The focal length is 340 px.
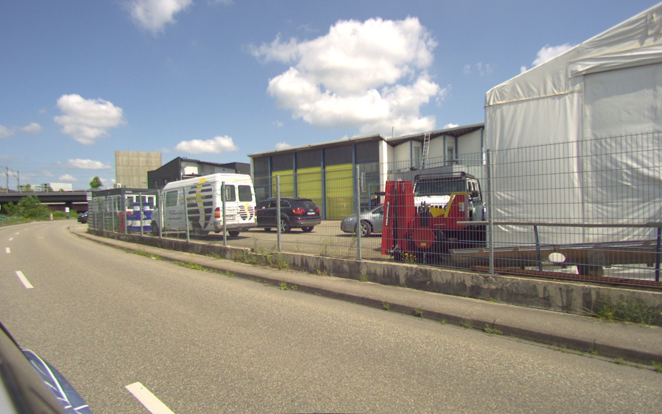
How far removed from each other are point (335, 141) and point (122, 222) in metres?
16.0

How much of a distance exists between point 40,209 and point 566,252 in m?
94.3

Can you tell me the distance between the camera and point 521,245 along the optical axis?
517 centimetres

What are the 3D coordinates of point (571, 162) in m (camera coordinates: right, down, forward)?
(3.69, -0.63, 5.16)

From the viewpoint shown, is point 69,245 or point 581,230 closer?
point 581,230

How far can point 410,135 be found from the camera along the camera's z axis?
83.8ft

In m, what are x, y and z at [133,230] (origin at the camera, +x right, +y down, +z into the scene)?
(-9.49, 1.20, 17.01)

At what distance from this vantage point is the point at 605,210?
16.6 ft

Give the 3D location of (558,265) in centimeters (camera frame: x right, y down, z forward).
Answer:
(353, 88, 523)

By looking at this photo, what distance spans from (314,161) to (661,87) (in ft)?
84.7

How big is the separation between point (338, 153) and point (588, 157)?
84.4 ft

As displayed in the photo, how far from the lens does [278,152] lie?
3125 centimetres

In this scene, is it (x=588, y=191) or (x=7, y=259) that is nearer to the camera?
(x=588, y=191)

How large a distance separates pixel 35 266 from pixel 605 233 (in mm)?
13610

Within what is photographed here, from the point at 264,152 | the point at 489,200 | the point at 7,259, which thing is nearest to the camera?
the point at 489,200

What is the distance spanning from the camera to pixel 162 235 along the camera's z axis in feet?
44.5

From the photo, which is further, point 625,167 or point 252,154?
point 252,154

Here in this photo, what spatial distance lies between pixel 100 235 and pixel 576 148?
77.7ft

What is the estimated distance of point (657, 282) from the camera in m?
4.20

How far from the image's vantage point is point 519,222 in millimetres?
5088

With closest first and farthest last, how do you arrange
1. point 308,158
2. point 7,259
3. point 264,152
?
point 7,259 → point 308,158 → point 264,152

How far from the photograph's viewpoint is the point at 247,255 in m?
9.22

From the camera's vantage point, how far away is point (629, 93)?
4885 mm
